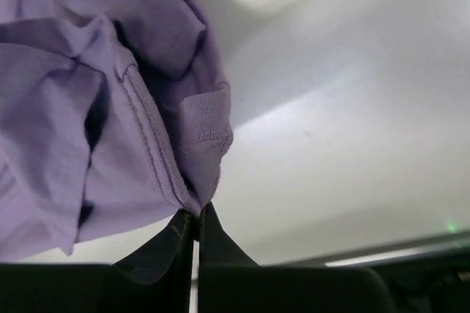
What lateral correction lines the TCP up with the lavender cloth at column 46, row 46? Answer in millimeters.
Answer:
left by 84 mm
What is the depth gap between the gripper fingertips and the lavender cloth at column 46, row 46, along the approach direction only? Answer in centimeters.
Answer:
~8.0 cm
